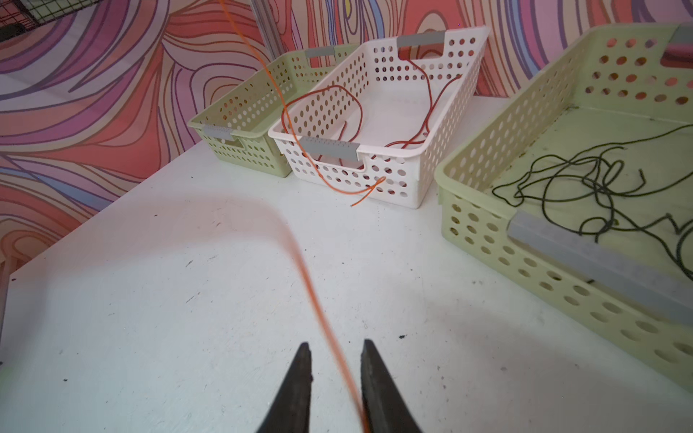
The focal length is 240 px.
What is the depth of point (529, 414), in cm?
15.5
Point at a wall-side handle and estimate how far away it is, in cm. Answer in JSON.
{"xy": [590, 259], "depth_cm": 12.7}
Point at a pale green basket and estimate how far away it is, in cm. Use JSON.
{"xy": [605, 95], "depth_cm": 29.1}
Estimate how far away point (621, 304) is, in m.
0.139
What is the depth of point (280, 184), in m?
0.385
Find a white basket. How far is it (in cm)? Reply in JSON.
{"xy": [379, 77], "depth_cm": 47.9}
